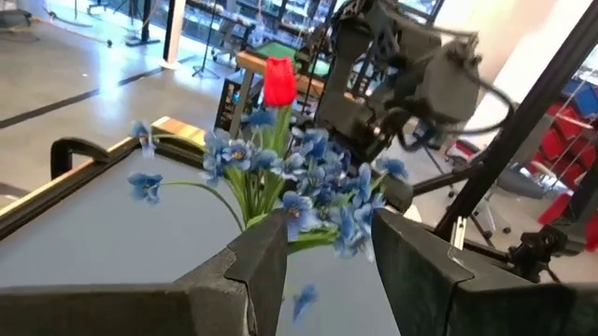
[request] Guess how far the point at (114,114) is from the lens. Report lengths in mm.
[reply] 2337 millimeters, roughly.
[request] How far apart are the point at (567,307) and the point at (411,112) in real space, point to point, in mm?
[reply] Approximately 302 millimeters.
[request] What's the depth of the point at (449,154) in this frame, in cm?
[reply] Roughly 460.1 centimeters.
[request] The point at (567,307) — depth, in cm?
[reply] About 3.6 centimeters.
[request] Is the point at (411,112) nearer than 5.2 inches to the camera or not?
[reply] No.
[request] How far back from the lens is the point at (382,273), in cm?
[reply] Close to 9.5 centimeters.
